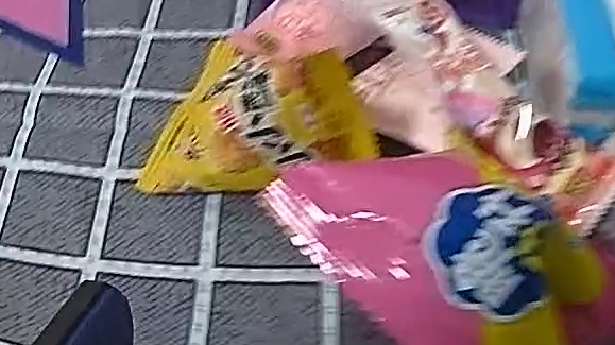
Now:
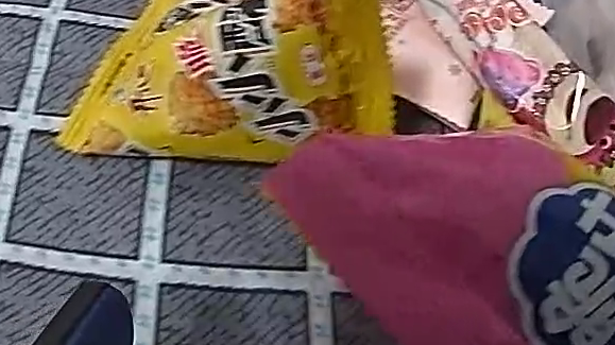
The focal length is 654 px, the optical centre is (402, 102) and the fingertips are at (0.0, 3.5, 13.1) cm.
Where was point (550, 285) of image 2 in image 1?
[454, 256]
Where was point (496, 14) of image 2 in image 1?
[463, 63]
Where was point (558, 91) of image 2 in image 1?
[508, 119]
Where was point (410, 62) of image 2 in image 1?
[401, 106]
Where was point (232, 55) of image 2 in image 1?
[250, 115]
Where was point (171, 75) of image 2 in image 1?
[211, 132]
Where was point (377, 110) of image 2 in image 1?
[363, 146]
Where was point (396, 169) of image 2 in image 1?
[346, 184]
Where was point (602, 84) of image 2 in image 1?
[552, 109]
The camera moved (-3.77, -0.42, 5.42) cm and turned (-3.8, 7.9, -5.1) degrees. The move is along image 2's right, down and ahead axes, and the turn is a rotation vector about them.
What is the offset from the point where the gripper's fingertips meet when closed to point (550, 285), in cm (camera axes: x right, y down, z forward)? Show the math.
Same point in image 1: (454, 256)
Lens distortion: small
Without the rotation = (454, 256) rotated by (3.8, -7.9, 5.1) degrees = (352, 211)
Parallax in x = 352 - 550 = -198 px
Pixels from centre = 352 - 402 = -50 px
Depth = (focal length * move right - pixels from centre * move ahead) / parallax = (654 * (-3.77) - (-50) * 5.42) / (-198) = (-2465.58 - (-271)) / (-198) = -2194.58 / (-198) = 11.1 cm
Right of the camera = (x - centre x) * depth / focal length = (550 - 402) * 11.1 / 654 = 2.5 cm
Down from the camera = (y - centre y) * depth / focal length = (285 - 102) * 11.1 / 654 = 3.1 cm
Offset = (right, down, depth) - fingertips = (2.5, 3.1, 11.1) - (0.0, 3.5, 13.1) = (2.5, -0.4, -2.0) cm
Between the fingers? maybe
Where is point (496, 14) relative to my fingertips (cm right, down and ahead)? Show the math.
Same point in image 1: (463, 63)
Lens distortion: small
Without the rotation = (463, 63) rotated by (3.8, -7.9, 5.1) degrees = (378, 21)
Parallax in x = 378 - 496 = -118 px
Pixels from centre = 378 - 402 = -24 px
Depth = (focal length * move right - pixels from centre * move ahead) / parallax = (654 * (-3.77) - (-24) * 5.42) / (-118) = (-2465.58 - (-130.08)) / (-118) = -2335.5 / (-118) = 19.8 cm
Right of the camera = (x - centre x) * depth / focal length = (496 - 402) * 19.8 / 654 = 2.8 cm
Down from the camera = (y - centre y) * depth / focal length = (14 - 102) * 19.8 / 654 = -2.7 cm
Offset = (right, down, depth) - fingertips = (2.8, -2.7, 19.8) - (0.0, 3.5, 13.1) = (2.8, -6.2, 6.7) cm
Between the fingers? no
